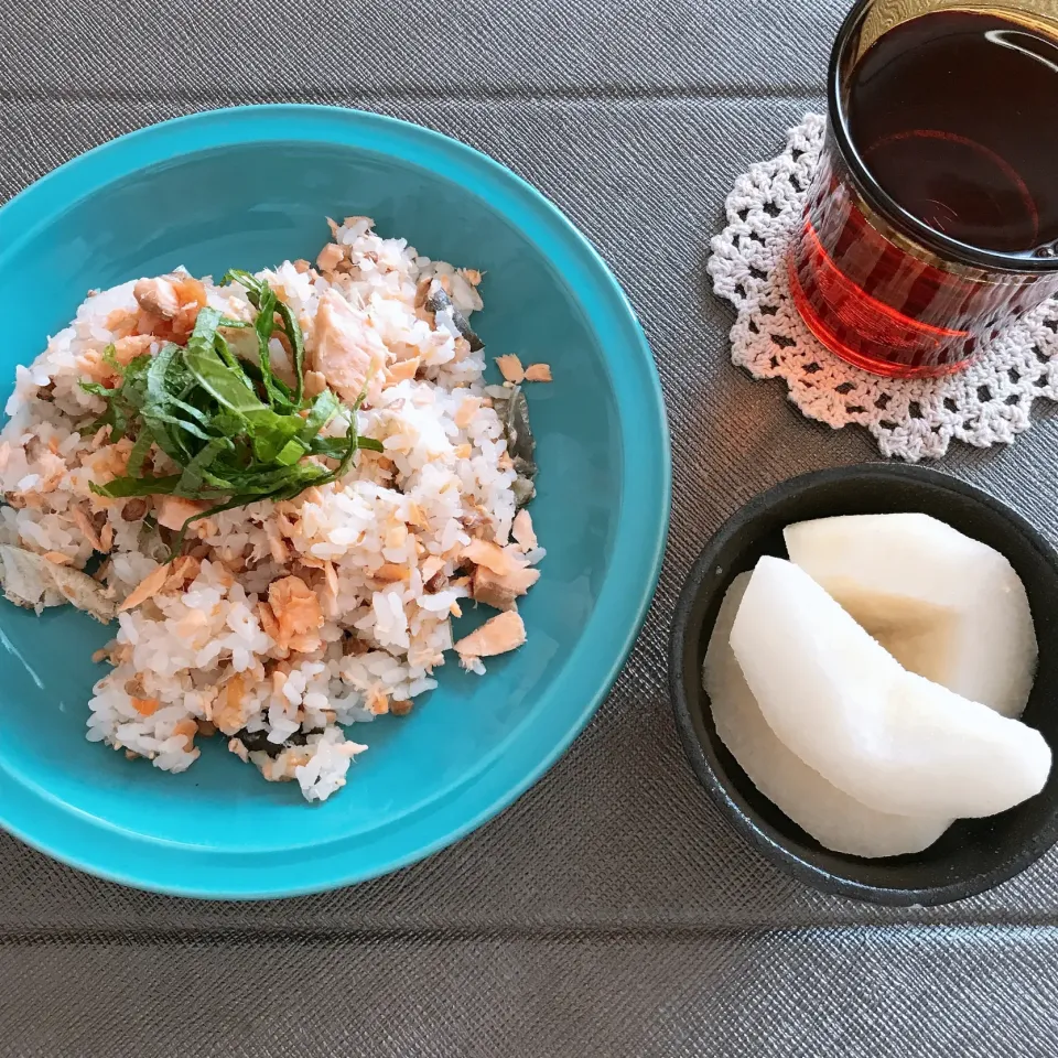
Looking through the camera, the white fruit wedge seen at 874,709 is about 34.6 cm away.
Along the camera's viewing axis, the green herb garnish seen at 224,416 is 38.7 cm out.
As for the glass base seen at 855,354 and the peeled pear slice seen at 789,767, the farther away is the glass base.
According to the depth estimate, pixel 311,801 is 39.9 cm from the camera.
